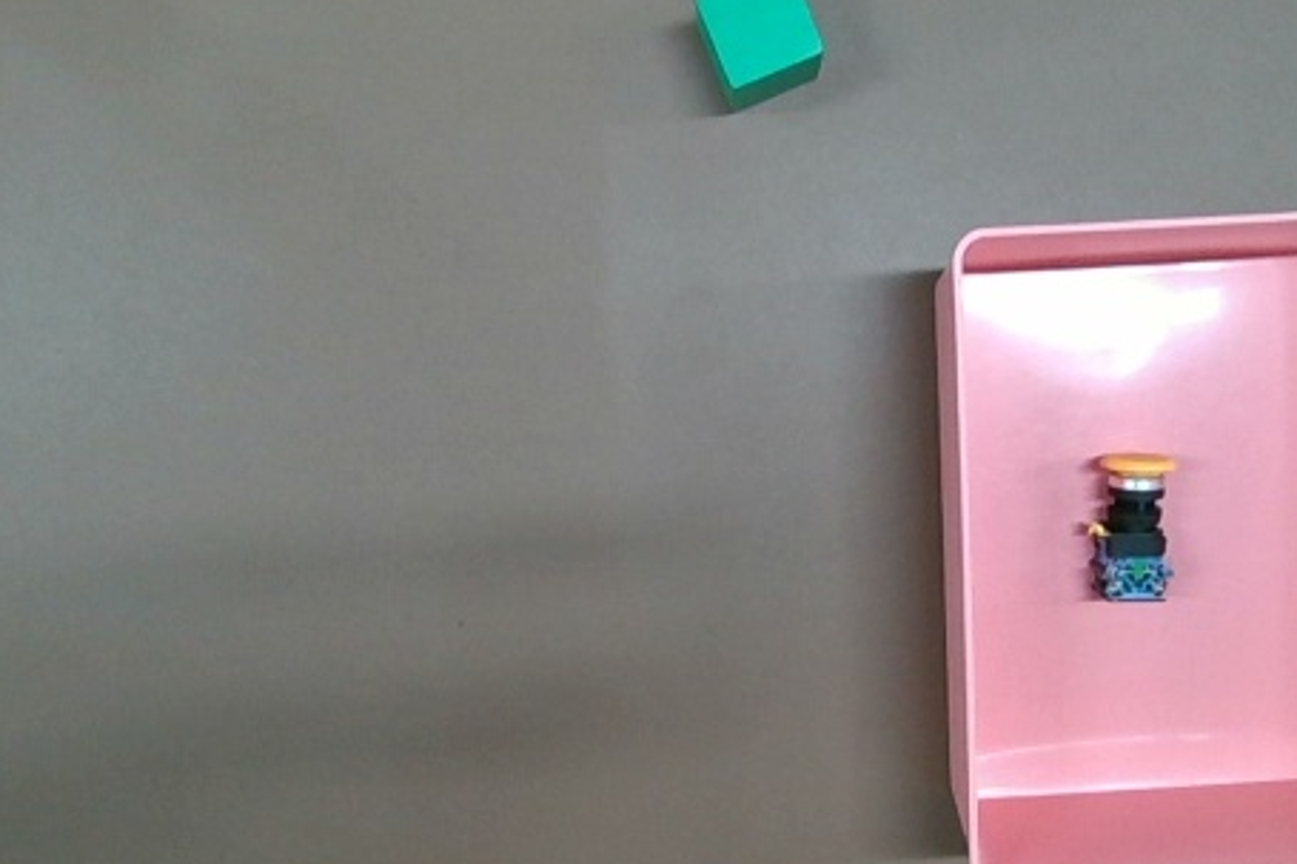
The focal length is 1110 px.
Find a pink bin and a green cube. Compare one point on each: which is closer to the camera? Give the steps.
Pink bin: pixel (1244, 725), depth ≈ 63.6 cm
Green cube: pixel (756, 24), depth ≈ 53.0 cm
Compare the depths: 53.0 < 63.6
Closer to the camera: green cube
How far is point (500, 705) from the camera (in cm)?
63.6
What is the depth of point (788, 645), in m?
0.63
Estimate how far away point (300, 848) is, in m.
0.65
